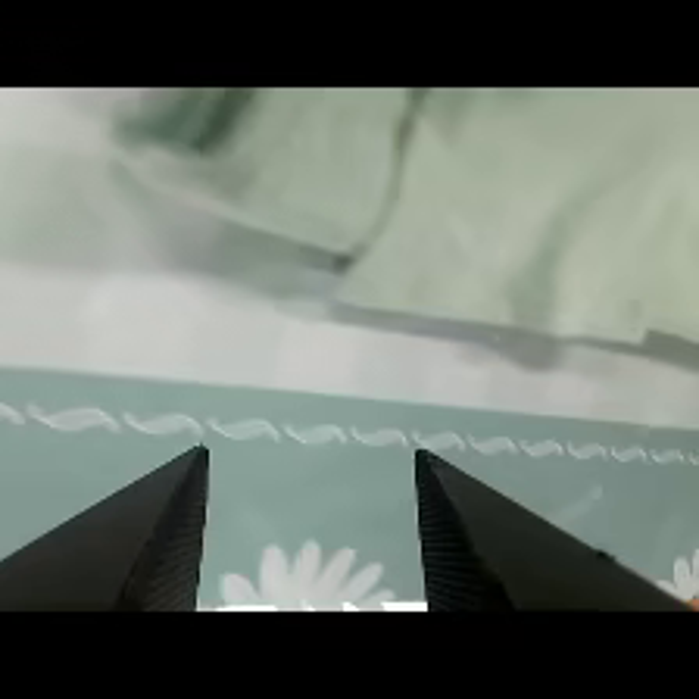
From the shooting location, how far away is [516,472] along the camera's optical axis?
396mm

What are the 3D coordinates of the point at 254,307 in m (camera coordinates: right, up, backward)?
(-0.029, 0.022, -0.305)

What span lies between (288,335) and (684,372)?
0.846 feet

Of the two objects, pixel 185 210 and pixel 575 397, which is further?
pixel 575 397

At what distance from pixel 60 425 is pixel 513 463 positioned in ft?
0.753

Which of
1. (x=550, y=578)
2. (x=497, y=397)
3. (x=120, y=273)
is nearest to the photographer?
(x=550, y=578)

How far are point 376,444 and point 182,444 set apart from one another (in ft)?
0.307

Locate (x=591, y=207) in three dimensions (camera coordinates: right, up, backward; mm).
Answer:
(132, 77, -372)

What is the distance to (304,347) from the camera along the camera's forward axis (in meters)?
0.320

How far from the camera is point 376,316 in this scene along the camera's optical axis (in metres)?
0.332

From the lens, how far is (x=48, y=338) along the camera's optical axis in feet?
0.889

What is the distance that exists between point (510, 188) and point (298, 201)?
4.25 inches

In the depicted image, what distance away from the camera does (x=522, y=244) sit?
35.9 centimetres

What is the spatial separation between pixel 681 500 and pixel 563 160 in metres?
0.241

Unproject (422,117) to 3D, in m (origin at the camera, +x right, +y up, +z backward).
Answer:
(0.041, 0.103, -0.316)

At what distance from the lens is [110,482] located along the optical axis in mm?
295

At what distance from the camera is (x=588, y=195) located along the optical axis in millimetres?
369

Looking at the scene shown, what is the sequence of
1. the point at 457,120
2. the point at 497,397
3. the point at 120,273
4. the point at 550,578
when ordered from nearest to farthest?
the point at 550,578 → the point at 120,273 → the point at 457,120 → the point at 497,397

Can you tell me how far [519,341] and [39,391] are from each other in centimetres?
22.6

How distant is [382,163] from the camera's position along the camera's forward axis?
0.313 metres

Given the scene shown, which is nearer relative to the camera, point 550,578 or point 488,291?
point 550,578

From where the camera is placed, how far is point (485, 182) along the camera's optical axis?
340 mm

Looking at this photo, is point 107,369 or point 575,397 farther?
point 575,397
